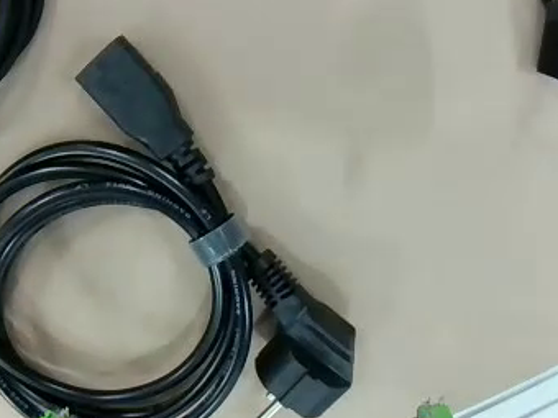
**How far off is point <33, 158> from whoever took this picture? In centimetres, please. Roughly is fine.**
around 21 centimetres

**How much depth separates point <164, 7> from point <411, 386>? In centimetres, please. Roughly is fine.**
around 6 centimetres

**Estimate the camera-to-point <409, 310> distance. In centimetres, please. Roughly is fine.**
around 25 centimetres

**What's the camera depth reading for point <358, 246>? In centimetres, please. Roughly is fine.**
around 24 centimetres

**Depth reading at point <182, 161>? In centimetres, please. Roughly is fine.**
around 21 centimetres

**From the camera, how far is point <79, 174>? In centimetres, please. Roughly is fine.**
around 22 centimetres

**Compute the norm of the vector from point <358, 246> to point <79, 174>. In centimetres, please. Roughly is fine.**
around 11 centimetres

